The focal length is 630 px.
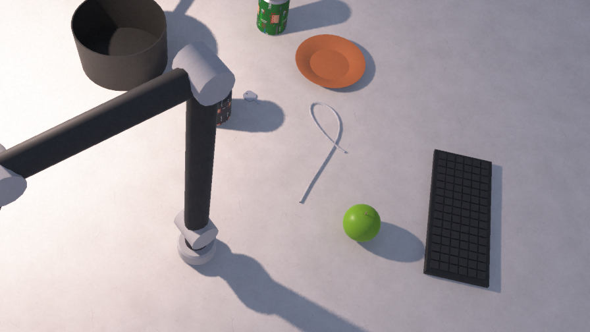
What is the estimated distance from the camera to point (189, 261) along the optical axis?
1198 millimetres

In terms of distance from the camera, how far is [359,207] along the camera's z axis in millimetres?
1242

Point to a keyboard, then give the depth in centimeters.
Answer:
(459, 219), 131.2 centimeters

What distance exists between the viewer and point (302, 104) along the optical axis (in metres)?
1.45

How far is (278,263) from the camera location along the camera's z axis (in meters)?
1.23

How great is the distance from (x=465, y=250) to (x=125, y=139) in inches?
29.25

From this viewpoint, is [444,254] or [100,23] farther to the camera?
[100,23]

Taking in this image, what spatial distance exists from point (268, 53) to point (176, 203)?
0.46 meters

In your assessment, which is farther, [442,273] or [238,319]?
[442,273]

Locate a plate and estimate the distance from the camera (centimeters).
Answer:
(330,60), 152.5 centimeters

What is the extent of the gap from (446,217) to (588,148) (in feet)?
1.41

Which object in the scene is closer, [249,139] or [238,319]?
[238,319]

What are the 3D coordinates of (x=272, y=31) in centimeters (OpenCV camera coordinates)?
(-5.4, -32.6, 153.8)

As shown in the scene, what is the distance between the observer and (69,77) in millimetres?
1414

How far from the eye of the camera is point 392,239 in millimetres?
1288

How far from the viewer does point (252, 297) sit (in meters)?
1.19

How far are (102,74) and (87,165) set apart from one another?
0.21m

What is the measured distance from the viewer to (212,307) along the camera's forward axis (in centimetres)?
116.8

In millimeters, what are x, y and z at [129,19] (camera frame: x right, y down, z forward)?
(-389, -344, 1487)

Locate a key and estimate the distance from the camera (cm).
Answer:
(250, 97), 143.9 cm
